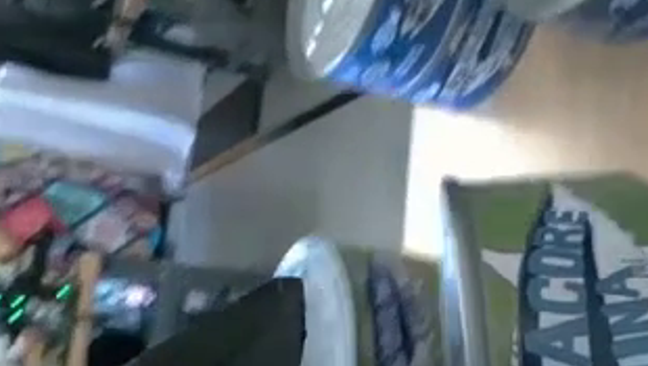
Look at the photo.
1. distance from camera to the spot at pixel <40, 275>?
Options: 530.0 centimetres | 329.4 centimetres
329.4 centimetres
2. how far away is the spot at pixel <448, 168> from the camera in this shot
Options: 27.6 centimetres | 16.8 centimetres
27.6 centimetres
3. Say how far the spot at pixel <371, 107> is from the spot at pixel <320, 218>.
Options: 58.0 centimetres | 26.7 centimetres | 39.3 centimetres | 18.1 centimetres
58.0 centimetres
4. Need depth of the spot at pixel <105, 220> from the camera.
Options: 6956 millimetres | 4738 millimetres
4738 millimetres
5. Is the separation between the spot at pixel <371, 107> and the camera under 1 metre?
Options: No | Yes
No
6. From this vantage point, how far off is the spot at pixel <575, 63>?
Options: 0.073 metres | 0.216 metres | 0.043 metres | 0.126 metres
0.216 metres
